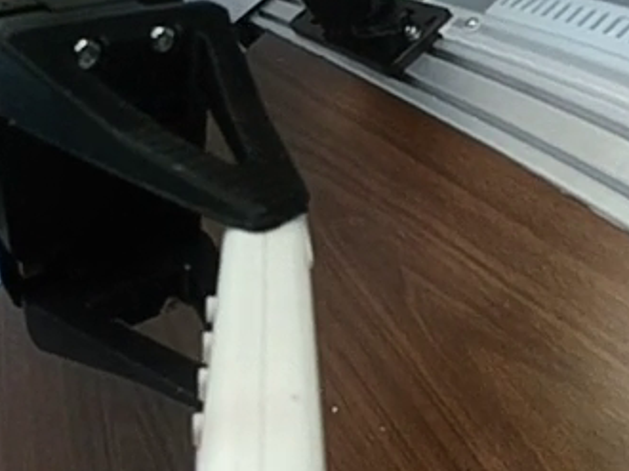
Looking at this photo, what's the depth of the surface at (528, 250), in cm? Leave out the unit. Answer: 29.5
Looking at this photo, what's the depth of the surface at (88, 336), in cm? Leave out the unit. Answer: 16.4
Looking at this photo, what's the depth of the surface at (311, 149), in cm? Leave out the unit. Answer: 45.8
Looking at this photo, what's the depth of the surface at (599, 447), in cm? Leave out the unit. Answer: 21.8
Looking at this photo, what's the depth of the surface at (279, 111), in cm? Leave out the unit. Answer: 52.3
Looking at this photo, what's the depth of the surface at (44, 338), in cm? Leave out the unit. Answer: 17.5
